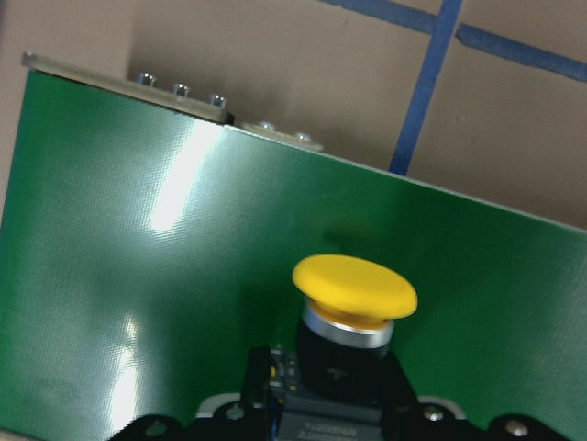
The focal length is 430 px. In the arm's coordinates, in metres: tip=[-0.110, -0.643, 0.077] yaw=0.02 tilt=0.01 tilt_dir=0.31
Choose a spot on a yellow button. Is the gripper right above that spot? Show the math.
Yellow button: at (351, 285)
Spot straight below the gripper: (328, 374)
Error right in the picture ≈ 0.007 m
Error up in the picture ≈ 0.039 m
Picture right, in the arm's axes = (cos(yaw), sin(yaw)) = (cos(0.02), sin(0.02)) = (1.000, 0.020)
Picture up, in the arm's axes = (-sin(yaw), cos(yaw)) = (-0.020, 1.000)
Move = error right × picture right + error up × picture up = 0.007 × (1.000, 0.020) + 0.039 × (-0.020, 1.000) = (0.006, 0.039) m
Target = tip + move = (-0.110, -0.643) + (0.006, 0.039) = (-0.104, -0.604) m
Length of the move = √(0.006² + 0.039²) = 0.039 m
Lined up (within 0.02 m)? 0.039 ≥ 0.02, so no
